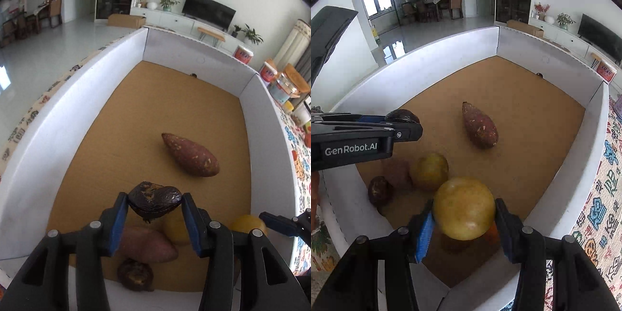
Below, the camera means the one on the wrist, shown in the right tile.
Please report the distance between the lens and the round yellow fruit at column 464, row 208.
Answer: The round yellow fruit at column 464, row 208 sits about 9.1 cm away.
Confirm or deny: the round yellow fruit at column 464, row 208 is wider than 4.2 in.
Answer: No
